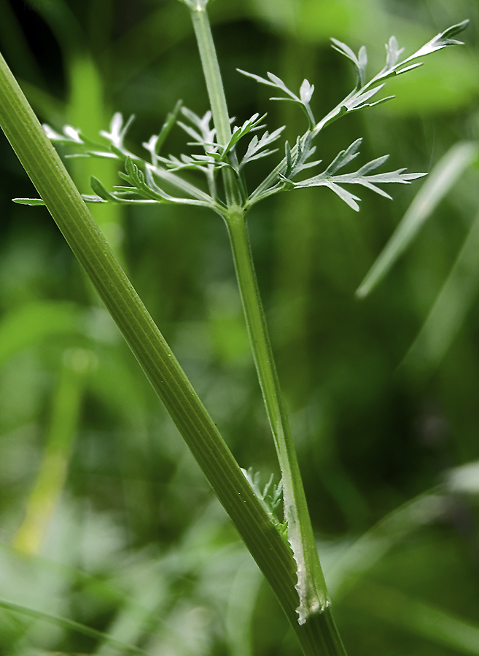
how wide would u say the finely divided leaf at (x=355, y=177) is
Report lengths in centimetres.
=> 1.2 centimetres
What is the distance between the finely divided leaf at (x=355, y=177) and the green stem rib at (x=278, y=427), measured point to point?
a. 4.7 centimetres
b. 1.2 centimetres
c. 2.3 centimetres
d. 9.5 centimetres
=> a.
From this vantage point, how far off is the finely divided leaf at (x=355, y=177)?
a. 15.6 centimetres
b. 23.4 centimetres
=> a.
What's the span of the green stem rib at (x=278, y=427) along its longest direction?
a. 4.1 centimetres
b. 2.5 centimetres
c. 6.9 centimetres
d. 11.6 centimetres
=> c.
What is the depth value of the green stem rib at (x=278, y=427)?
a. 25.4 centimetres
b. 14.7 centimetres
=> b.
